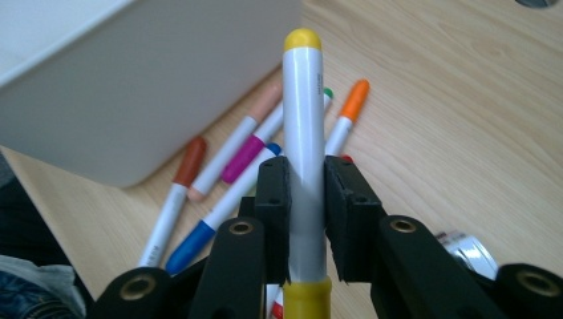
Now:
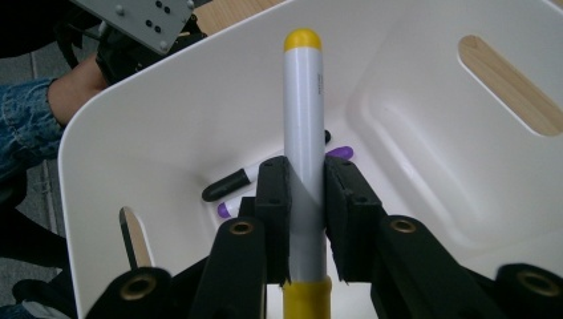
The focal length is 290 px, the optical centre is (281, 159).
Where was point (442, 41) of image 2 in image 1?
out of view
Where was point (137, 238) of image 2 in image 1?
out of view
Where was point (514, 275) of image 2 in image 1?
on the gripper
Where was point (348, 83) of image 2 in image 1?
out of view
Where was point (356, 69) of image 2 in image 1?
out of view
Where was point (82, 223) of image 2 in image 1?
out of view
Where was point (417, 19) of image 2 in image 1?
out of view
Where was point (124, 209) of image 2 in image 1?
out of view
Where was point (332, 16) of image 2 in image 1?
out of view
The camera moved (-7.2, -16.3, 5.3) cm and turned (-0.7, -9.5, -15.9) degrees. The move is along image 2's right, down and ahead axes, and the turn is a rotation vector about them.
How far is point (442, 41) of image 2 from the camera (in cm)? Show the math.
In image 1: out of view, so can't triangulate
Estimated depth ≈ 20.4 cm
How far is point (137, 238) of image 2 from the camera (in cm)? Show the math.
In image 1: out of view, so can't triangulate
Estimated depth ≈ 17.7 cm
